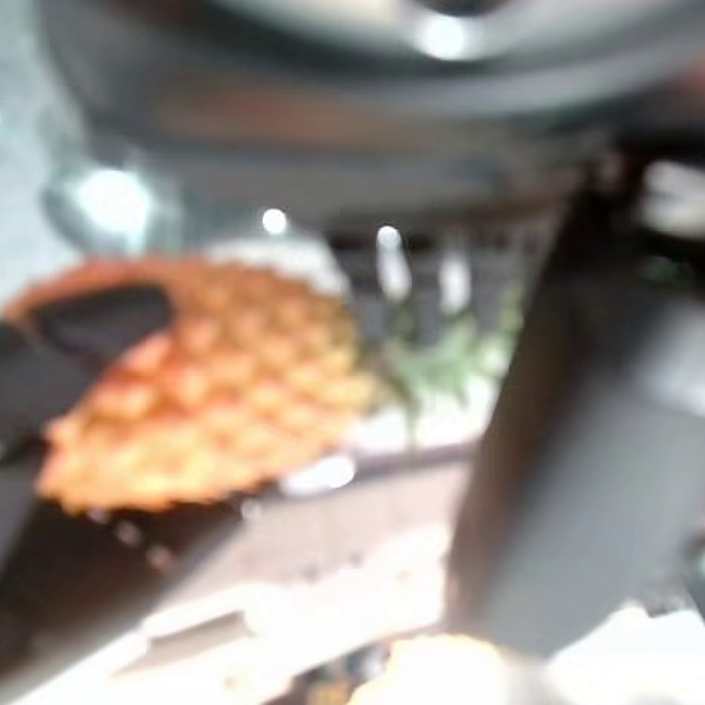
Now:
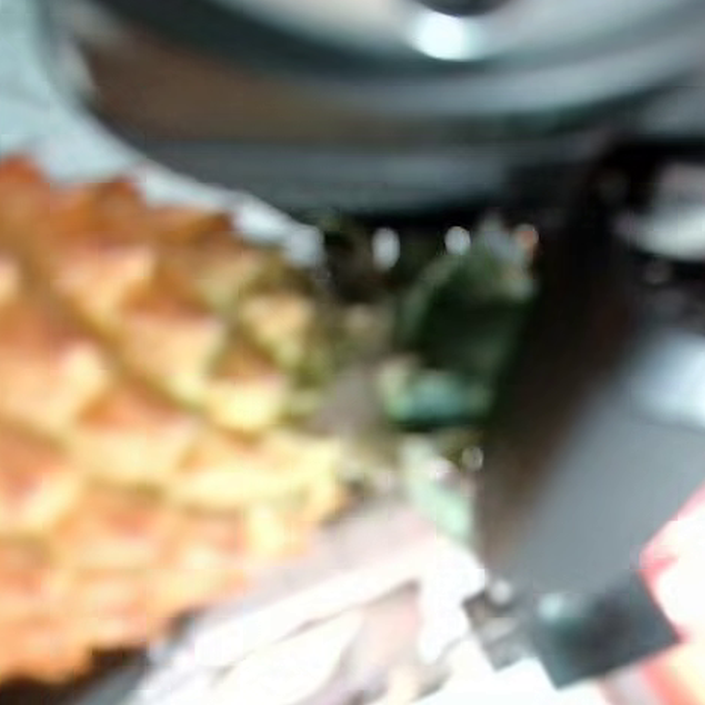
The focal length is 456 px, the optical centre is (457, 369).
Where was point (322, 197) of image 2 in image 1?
on the gripper
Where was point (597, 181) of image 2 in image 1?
on the gripper
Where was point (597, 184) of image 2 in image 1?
on the gripper
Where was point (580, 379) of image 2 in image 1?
on the gripper
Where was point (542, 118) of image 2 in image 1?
on the gripper
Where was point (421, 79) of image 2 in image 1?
on the gripper
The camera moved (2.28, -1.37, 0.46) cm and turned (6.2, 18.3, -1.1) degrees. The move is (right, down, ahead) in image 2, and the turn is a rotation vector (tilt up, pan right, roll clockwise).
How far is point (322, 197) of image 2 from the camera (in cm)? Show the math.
In image 1: it moves with the camera, so can't triangulate
Estimated depth ≈ 7.1 cm
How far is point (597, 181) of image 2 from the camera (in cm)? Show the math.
In image 1: it moves with the camera, so can't triangulate
Estimated depth ≈ 6.2 cm
